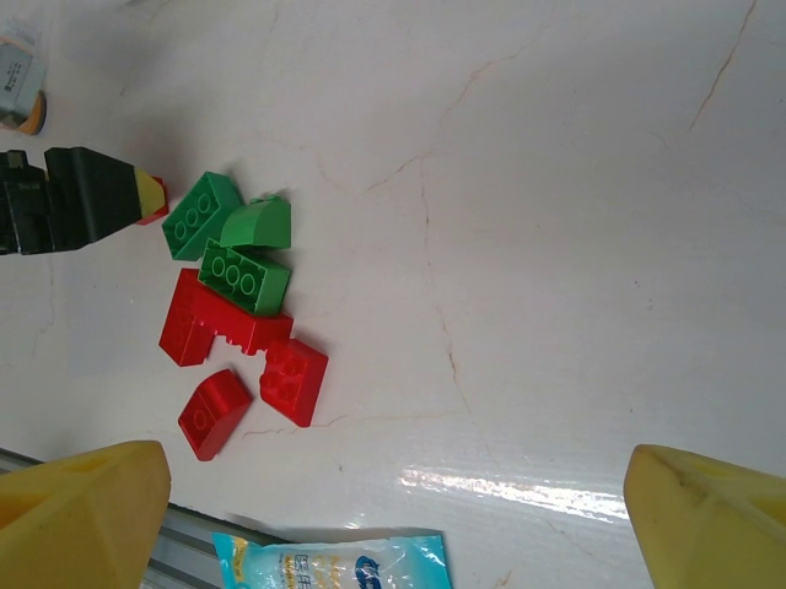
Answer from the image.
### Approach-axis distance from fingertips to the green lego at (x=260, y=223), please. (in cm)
20.9

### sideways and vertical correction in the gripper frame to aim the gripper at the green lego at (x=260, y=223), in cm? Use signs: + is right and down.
-8.2, 2.0

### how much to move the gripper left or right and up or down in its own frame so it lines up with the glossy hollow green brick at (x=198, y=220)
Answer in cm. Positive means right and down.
-13.6, 3.0

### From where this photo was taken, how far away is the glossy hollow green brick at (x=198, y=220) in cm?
33.0

